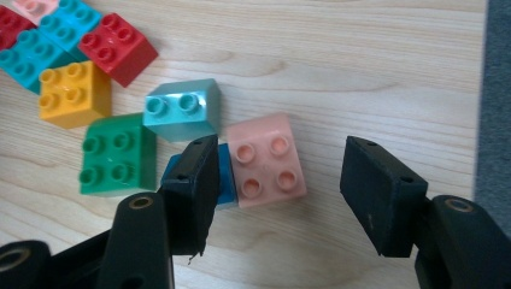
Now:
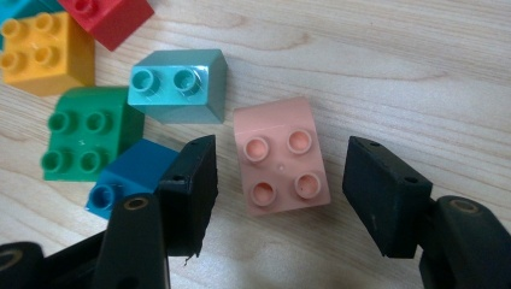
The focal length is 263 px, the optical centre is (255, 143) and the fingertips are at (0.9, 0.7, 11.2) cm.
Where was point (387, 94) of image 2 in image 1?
[352, 103]
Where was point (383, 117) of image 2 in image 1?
[351, 121]
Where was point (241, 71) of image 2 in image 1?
[232, 95]
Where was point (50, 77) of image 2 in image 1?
[77, 112]
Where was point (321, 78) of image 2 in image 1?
[297, 95]
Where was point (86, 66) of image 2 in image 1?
[105, 101]
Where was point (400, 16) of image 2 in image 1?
[355, 42]
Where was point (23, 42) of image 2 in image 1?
[57, 86]
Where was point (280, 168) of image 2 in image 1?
[265, 167]
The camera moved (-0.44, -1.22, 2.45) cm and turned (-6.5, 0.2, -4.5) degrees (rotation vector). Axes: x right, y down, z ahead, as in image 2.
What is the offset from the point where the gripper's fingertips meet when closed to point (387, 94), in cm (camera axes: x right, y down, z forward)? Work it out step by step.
Match in image 1: (352, 103)
Lens distortion: small
With the camera's turn undone = (352, 103) rotated by (6.5, -0.2, 4.5) degrees = (357, 80)
Shift in x = 357 - 387 = -30 px
Pixels from centre = 357 - 255 = 102 px
Depth = (focal length * move right - pixels from centre * move ahead) / shift = (263 * (-0.44) - 102 * 2.45) / (-30) = (-115.72 - 249.9) / (-30) = -365.62 / (-30) = 12.2 cm
Right of the camera = (x - centre x) * depth / focal length = (387 - 255) * 12.2 / 263 = 6.1 cm
Down from the camera = (y - centre y) * depth / focal length = (94 - 143) * 12.2 / 263 = -2.3 cm
From the fingertips = (right, down, depth) - fingertips = (6.1, -2.3, 12.2) - (0.9, 0.7, 11.2) = (5.2, -3.0, 1.0) cm
Between the fingers? no
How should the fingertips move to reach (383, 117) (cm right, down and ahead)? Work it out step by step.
Match in image 1: (351, 121)
Lens distortion: small
With the camera's turn undone = (351, 121) rotated by (6.5, -0.2, 4.5) degrees = (354, 98)
Shift in x = 354 - 383 = -29 px
Pixels from centre = 354 - 255 = 99 px
Depth = (focal length * move right - pixels from centre * move ahead) / shift = (263 * (-0.44) - 99 * 2.45) / (-29) = (-115.72 - 242.55) / (-29) = -358.27 / (-29) = 12.4 cm
Right of the camera = (x - centre x) * depth / focal length = (383 - 255) * 12.4 / 263 = 6.0 cm
Down from the camera = (y - centre y) * depth / focal length = (117 - 143) * 12.4 / 263 = -1.2 cm
From the fingertips = (right, down, depth) - fingertips = (6.0, -1.2, 12.4) - (0.9, 0.7, 11.2) = (5.1, -1.9, 1.2) cm
Between the fingers? no
